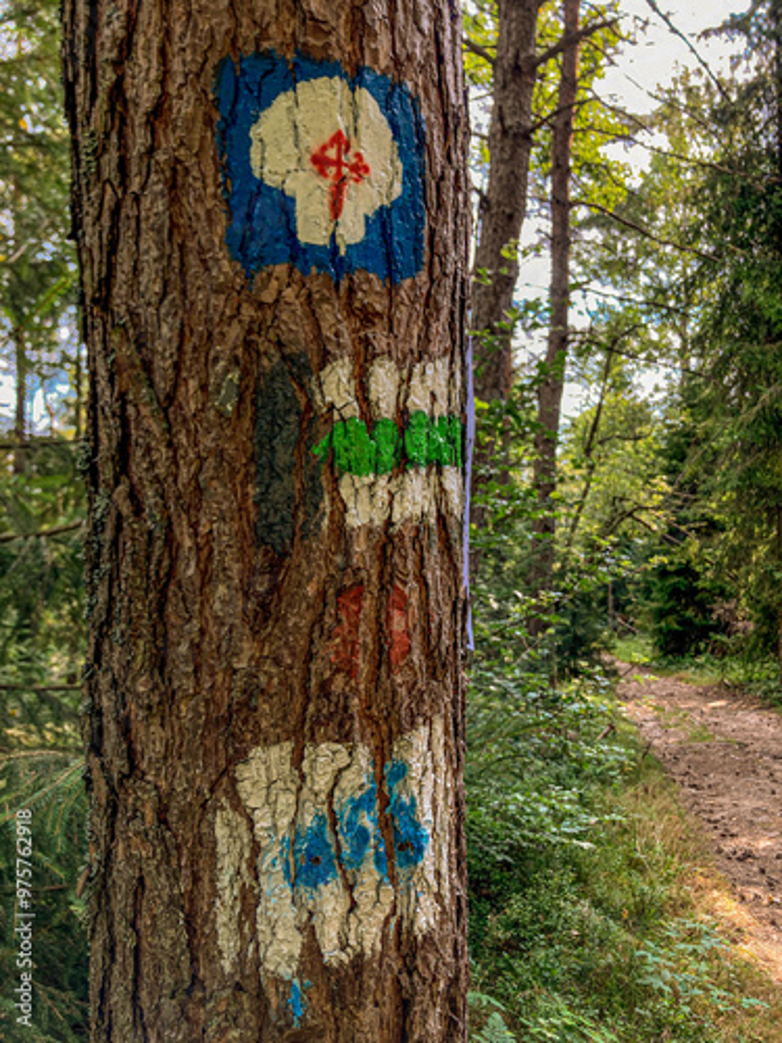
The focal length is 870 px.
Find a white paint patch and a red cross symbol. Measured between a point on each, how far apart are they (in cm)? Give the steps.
White paint patch: pixel (351, 850), depth ~ 52.5 cm
Red cross symbol: pixel (338, 170), depth ~ 51.0 cm
Difference across the image ~ 40.2 cm
Depth difference = 52.5 - 51.0 = 1.5 cm
Straight-line distance = sqrt(difference across the image**2 + depth difference**2) = sqrt(40.2**2 + 1.5**2) = 40.2 cm
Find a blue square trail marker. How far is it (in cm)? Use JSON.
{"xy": [320, 167], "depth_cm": 50.7}
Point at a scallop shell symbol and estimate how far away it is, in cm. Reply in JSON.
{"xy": [328, 159], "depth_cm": 50.8}
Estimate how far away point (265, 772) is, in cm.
51.1
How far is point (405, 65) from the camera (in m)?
0.526
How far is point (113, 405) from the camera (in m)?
0.528
